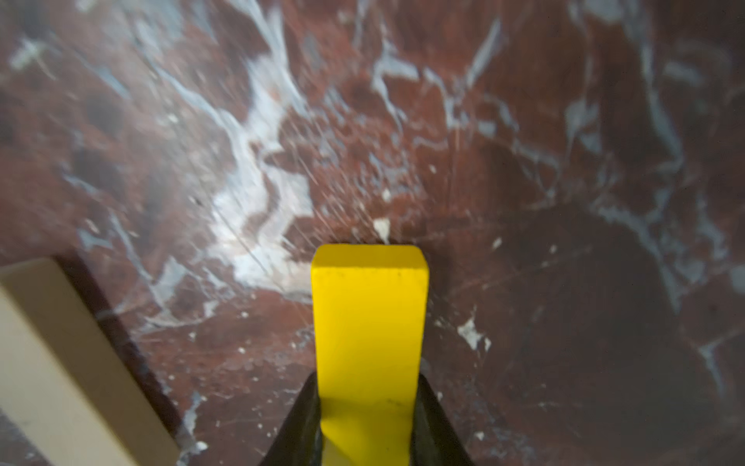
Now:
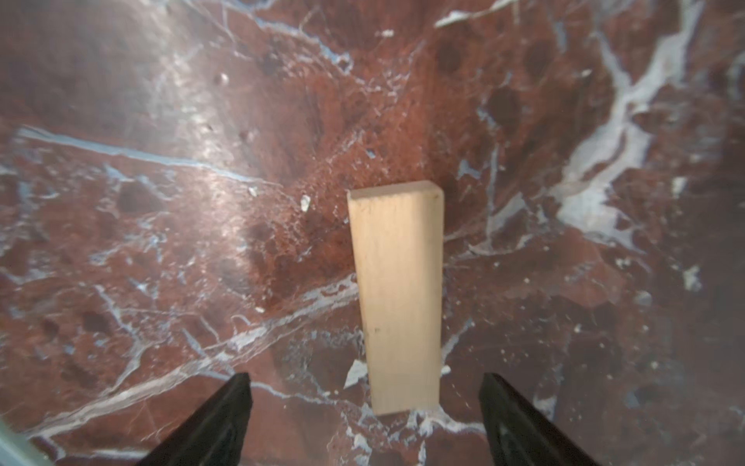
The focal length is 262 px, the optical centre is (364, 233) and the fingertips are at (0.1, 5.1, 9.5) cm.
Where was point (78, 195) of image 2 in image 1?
out of view
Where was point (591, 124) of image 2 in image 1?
[216, 174]
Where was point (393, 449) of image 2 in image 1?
out of view
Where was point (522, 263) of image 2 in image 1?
[225, 332]
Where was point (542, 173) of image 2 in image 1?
[187, 234]
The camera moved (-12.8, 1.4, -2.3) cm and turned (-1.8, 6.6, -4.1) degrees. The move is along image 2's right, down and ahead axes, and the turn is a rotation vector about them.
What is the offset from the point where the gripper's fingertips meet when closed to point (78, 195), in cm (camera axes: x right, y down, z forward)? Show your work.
In image 1: out of view, so can't triangulate
Depth by eye ≈ 8.2 cm
Right of the camera = (x − centre x) × depth ÷ focal length = (78 − 364) × 8.2 ÷ 262 = -9.0 cm
Down from the camera = (y − centre y) × depth ÷ focal length = (195 − 233) × 8.2 ÷ 262 = -1.2 cm
Offset = (right, down, depth) − fingertips = (-9.0, -1.2, 8.2) − (0.1, 5.1, 9.5) = (-9.1, -6.3, -1.3) cm
Between the fingers? no
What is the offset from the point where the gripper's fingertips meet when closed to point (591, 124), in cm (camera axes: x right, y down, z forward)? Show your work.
In image 1: (216, 174)
Lens distortion: small
Without the rotation = (216, 174) rotated by (1.8, -6.6, 4.1) degrees = (177, 148)
Shift in x = 177 − 591 = -414 px
Pixels from centre = 177 − 364 = -187 px
Depth = (focal length × move right − pixels from centre × move ahead) ÷ shift = (262 × (-12.8) − (-187) × (-2.3)) ÷ (-414) = (-3353.6 − 430.1) ÷ (-414) = -3783.7 ÷ (-414) = 9.1 cm
Right of the camera ≈ 7.9 cm
Down from the camera ≈ -3.6 cm
Offset = (right, down, depth) − fingertips = (7.9, -3.6, 9.1) − (0.1, 5.1, 9.5) = (7.8, -8.7, -0.4) cm
Between the fingers? no
